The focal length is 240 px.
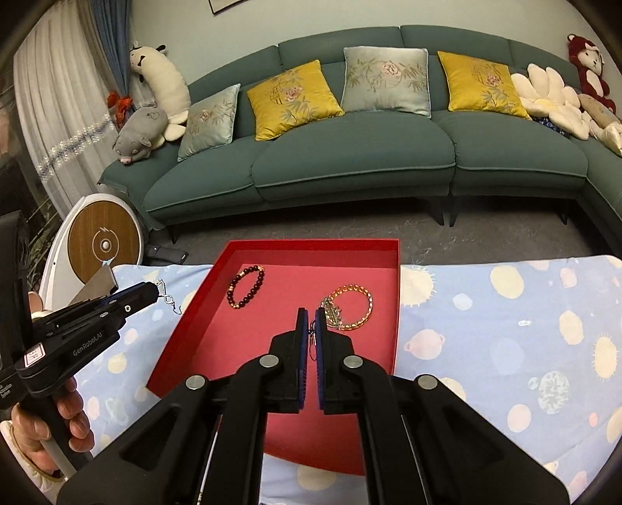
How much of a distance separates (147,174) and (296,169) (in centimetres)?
91.0

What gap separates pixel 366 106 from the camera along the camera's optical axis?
90.5 cm

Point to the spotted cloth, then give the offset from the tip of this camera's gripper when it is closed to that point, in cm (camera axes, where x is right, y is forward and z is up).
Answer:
[505,311], offset (22.0, 6.9, -3.1)

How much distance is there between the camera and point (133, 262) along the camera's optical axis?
1006 mm

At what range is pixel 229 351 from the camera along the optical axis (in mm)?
259

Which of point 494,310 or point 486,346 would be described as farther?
point 494,310

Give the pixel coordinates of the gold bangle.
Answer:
(356, 307)

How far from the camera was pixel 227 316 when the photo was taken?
0.30 m

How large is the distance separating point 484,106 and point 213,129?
1.31 metres

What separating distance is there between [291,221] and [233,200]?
32.2 cm

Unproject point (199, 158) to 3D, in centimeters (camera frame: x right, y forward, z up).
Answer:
(-55.2, 102.4, 46.1)

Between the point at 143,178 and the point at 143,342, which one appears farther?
the point at 143,178

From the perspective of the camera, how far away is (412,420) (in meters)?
0.06

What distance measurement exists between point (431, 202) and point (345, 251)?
764 mm

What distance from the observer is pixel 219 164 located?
0.91 metres

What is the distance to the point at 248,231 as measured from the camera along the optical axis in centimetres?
116.4

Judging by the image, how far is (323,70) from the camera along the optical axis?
97.6 cm

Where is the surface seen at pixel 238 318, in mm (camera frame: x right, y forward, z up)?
(-95, 293, -87)

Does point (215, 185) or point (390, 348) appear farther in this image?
point (215, 185)
